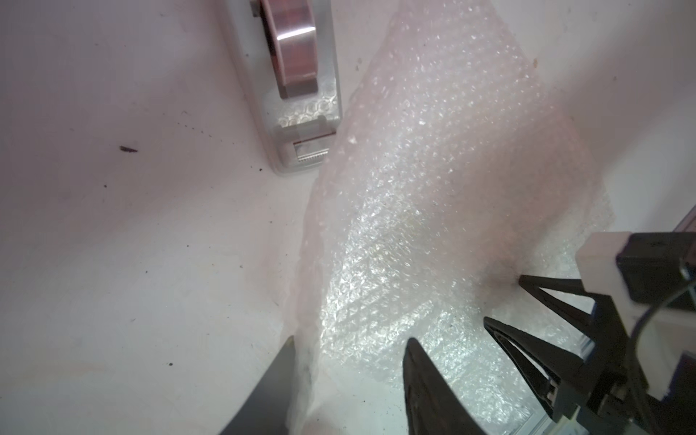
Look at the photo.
whats the distance to the bubble wrap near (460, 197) from the gripper fingers
Answer: approximately 17.6 centimeters
